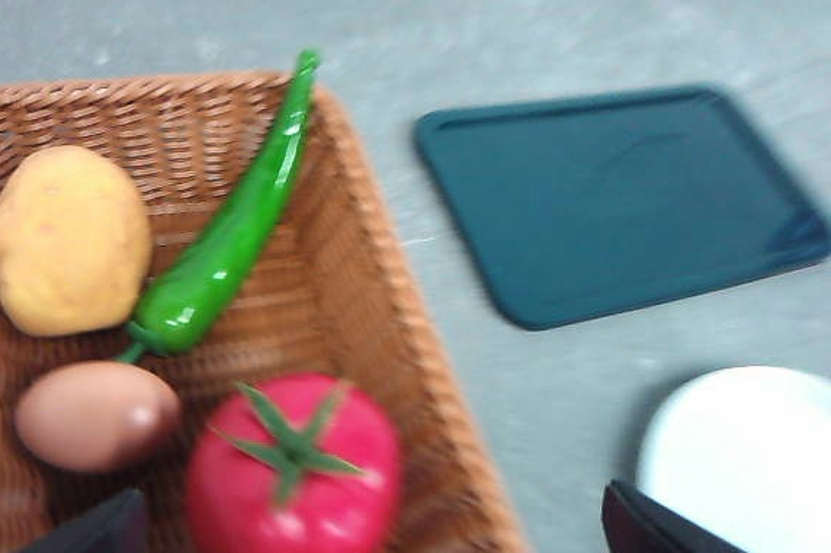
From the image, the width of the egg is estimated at 0.04 metres.
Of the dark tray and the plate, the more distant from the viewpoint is the dark tray.
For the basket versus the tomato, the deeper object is the basket.
